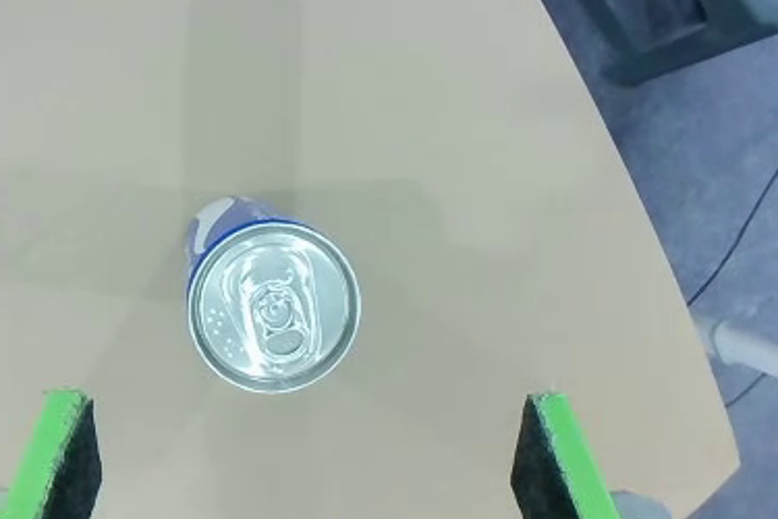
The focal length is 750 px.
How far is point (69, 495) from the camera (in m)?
0.11
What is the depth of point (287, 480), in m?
0.36
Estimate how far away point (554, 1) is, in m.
1.27
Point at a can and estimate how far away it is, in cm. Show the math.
Location: (272, 289)
Edge pixels: (187, 294), (359, 294)
Apparent size = 359 − 187 = 172 px
Actual size ≈ 5.2 cm
Distance from the camera = focal length × actual size / apparent size = 750 × 5.2 / 172 = 22.7 cm
